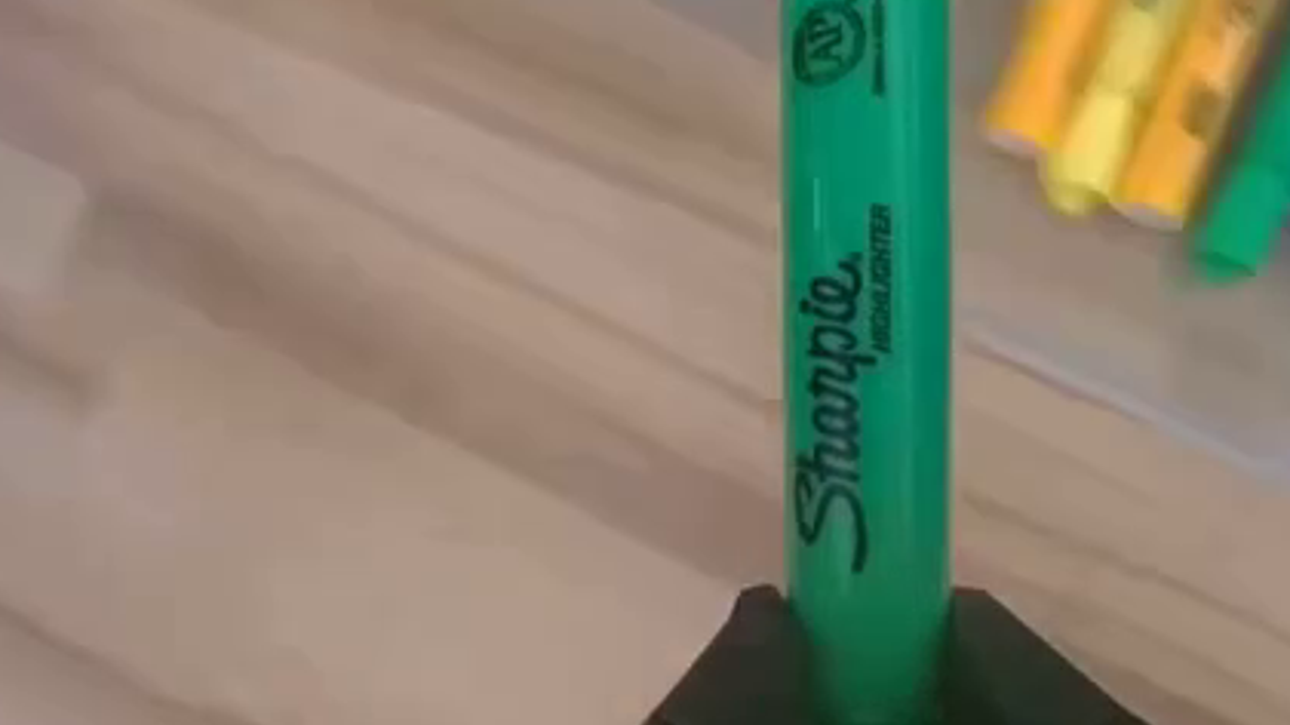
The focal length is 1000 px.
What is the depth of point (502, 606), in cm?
29.2
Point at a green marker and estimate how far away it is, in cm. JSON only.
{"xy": [858, 351], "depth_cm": 9.4}
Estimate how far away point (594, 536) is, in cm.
28.6
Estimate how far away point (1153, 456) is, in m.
0.27
